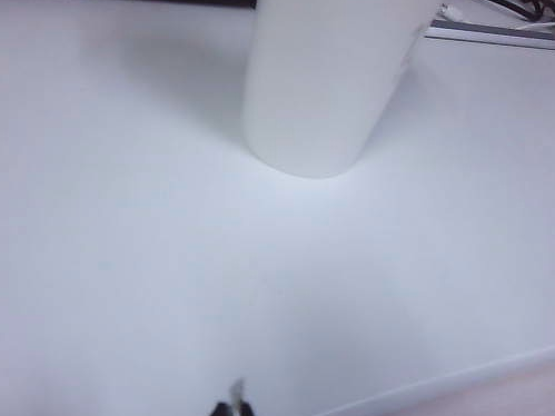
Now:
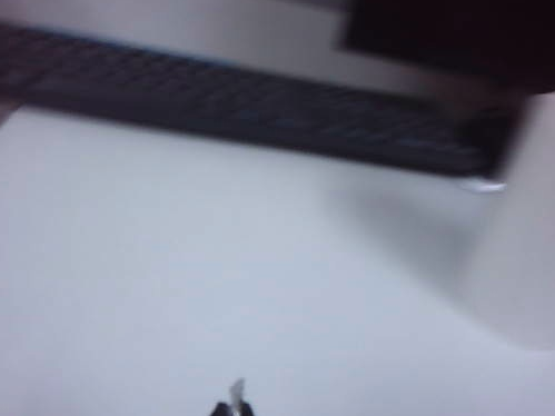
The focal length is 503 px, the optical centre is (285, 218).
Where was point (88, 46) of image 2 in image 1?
out of view
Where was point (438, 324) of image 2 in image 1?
[220, 169]
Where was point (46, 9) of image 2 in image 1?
out of view
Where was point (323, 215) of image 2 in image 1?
[80, 68]
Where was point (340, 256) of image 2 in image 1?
[102, 113]
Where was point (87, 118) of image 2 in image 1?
out of view
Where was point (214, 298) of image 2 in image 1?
out of view
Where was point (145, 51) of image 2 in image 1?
out of view
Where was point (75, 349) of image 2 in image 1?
out of view
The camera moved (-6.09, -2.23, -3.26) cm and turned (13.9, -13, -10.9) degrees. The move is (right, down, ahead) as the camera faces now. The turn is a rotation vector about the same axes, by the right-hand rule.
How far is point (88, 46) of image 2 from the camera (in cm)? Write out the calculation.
In image 1: out of view, so can't triangulate
Estimated depth ≈ 42.9 cm
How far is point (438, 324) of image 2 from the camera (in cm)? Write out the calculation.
In image 1: (220, 169)
Lens distortion: small
Corrected for the turn = (220, 169) rotated by (-13.9, 13, 10.9) degrees = (333, 291)
Shift in x = 333 - 438 = -105 px
Pixels from centre = 333 - 285 = 48 px
Depth = (focal length · move right - pixels from centre · move ahead) / shift = (503 · (-6.09) - 48 · (-3.26)) / (-105) = (-3063.27 - (-156.48)) / (-105) = -2906.79 / (-105) = 27.7 cm
